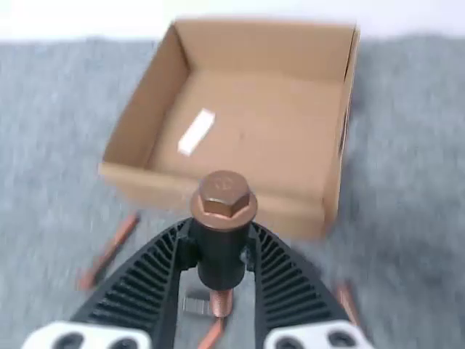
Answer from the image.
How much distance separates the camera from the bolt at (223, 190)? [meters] 0.106
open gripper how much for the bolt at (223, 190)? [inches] 0.6
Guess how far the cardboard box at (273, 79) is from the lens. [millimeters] 377
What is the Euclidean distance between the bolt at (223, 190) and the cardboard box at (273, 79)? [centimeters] 29.7
